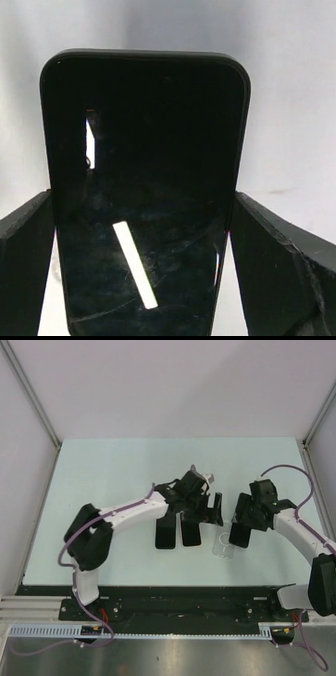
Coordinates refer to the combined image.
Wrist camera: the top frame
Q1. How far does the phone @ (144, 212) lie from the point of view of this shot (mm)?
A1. Looks like 144 millimeters.

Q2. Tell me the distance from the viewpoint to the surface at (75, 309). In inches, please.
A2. It's roughly 6.6 inches from the lens.

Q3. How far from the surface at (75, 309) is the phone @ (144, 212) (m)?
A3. Roughly 0.064 meters in a straight line.

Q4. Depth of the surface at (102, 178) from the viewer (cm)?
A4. The camera is 13.8 centimeters from the surface at (102, 178).

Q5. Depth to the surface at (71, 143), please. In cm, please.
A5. Maybe 13.1 centimeters.

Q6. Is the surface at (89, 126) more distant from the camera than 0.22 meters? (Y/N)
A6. N

